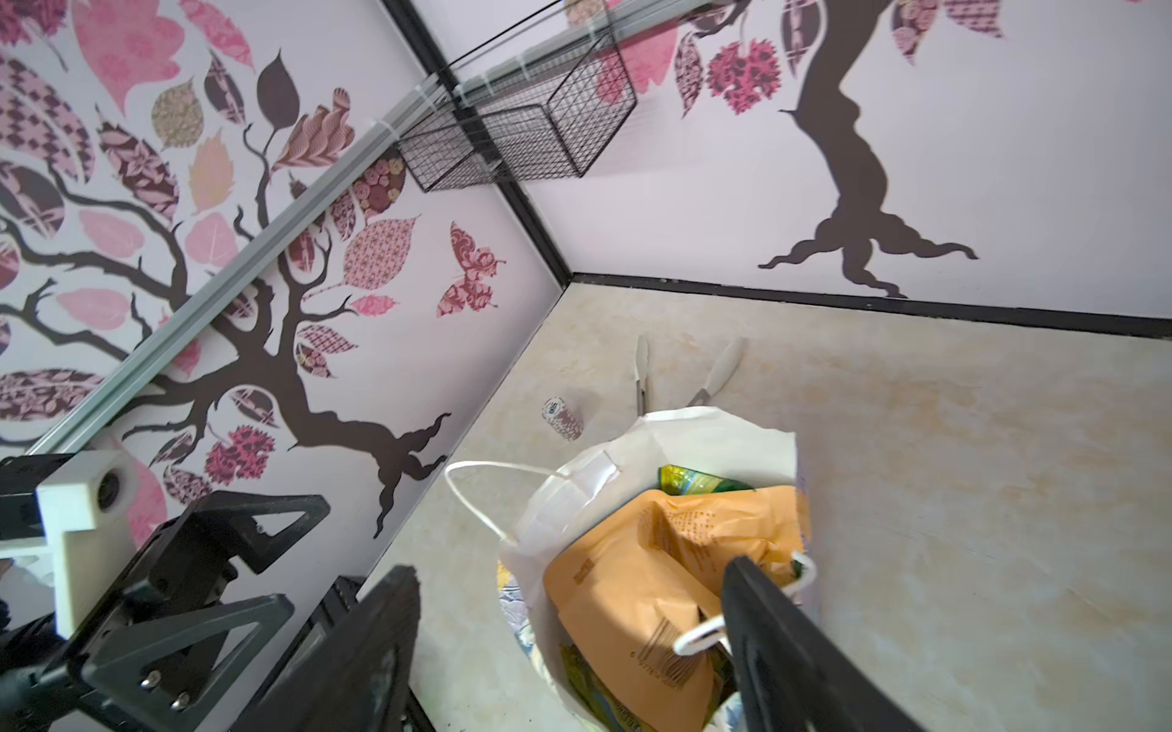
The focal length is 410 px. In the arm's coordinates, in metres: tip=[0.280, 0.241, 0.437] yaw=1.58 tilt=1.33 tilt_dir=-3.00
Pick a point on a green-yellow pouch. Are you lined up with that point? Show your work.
Green-yellow pouch: at (694, 479)
Going straight down, the gripper lands at: (726, 705)
Gap right in the picture ≈ -0.001 m
Gap up in the picture ≈ 0.154 m
Picture right, in the arm's axes = (cos(yaw), sin(yaw)) = (cos(1.58), sin(1.58)) = (-0.009, 1.000)
Picture up, in the arm's axes = (-sin(yaw), cos(yaw)) = (-1.000, -0.009)
Move = gap right × picture right + gap up × picture up = -0.001 × (-0.009, 1.000) + 0.154 × (-1.000, -0.009) = (-0.154, -0.002) m
New position = tip + move = (0.280, 0.241) + (-0.154, -0.002) = (0.126, 0.239) m
Distance to move = √((-0.154)² + (-0.002)²) = 0.154 m
Lined up (within 0.02 m)? 0.154 ≥ 0.02, so no
